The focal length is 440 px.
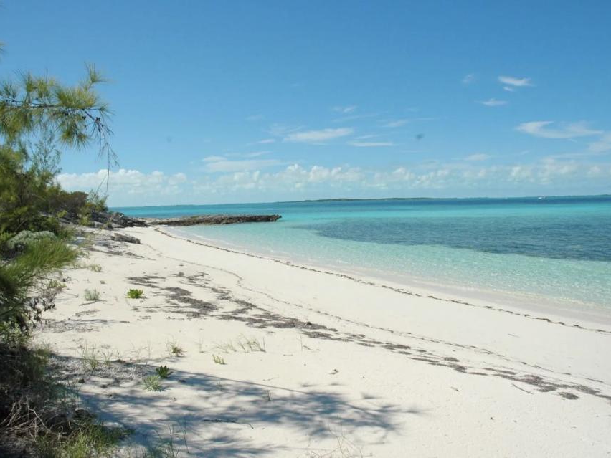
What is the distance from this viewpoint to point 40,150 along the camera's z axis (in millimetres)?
4151

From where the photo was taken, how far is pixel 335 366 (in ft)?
17.2

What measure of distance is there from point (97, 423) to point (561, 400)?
14.6 feet

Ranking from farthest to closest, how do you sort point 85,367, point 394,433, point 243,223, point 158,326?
point 243,223 → point 158,326 → point 85,367 → point 394,433

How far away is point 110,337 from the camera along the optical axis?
6.10 m

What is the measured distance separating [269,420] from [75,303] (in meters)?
5.80

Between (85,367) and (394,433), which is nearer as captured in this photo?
(394,433)

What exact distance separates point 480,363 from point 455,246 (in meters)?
21.8

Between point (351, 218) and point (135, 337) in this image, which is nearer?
point (135, 337)

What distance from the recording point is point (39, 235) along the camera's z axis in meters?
3.97

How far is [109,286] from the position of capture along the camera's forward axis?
9.95 meters

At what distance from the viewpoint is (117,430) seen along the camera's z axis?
10.7ft

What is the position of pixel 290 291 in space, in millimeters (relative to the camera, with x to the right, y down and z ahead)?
(-436, 1834, 13017)

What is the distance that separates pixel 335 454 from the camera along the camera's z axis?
317cm

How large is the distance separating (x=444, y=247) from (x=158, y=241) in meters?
18.7

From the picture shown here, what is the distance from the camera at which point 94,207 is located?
4598 millimetres

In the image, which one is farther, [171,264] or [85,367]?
[171,264]

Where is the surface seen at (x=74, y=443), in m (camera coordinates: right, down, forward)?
(-1.56, 1.45, 2.97)

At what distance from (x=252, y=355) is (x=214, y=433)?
7.21ft

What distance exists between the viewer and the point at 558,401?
4615 mm

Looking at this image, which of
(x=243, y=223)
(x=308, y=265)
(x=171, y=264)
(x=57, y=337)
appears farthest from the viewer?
(x=243, y=223)

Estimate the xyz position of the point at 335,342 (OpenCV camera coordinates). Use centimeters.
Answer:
(46, 175, 680)

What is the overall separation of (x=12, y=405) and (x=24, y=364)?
2.09 feet
